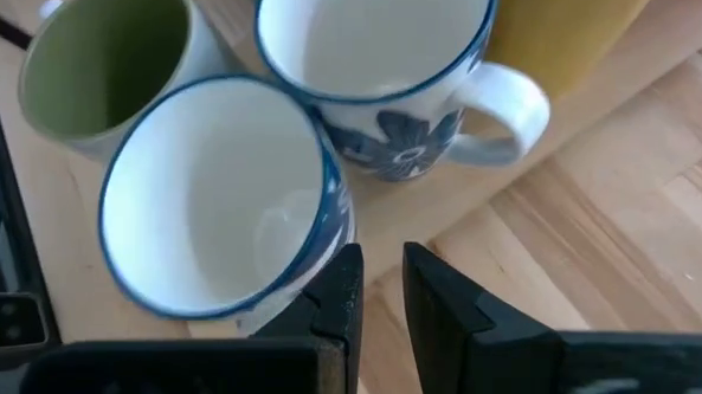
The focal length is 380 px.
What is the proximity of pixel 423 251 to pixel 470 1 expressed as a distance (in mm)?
88

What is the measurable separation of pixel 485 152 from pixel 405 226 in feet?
0.234

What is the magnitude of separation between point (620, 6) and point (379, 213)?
0.143 metres

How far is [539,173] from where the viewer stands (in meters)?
0.254

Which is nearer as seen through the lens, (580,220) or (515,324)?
(515,324)

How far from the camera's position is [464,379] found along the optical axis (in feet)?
0.207

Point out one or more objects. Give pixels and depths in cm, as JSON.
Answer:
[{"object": "blue-rimmed white mug", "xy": [316, 236], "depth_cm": 11.6}]

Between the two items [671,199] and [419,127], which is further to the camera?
[671,199]

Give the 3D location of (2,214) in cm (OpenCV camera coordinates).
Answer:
(-30.3, 1.5, 32.9)

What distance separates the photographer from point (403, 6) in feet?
0.487

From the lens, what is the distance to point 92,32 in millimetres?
203

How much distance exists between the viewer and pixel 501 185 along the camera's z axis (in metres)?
0.212

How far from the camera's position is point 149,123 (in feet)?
0.475

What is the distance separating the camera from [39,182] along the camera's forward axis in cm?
33.6

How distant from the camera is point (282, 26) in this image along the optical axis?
0.145 m

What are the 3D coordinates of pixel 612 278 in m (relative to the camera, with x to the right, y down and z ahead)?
(0.155, 0.049, 0.228)

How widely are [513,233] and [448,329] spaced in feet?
0.647

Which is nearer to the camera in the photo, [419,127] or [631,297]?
[419,127]
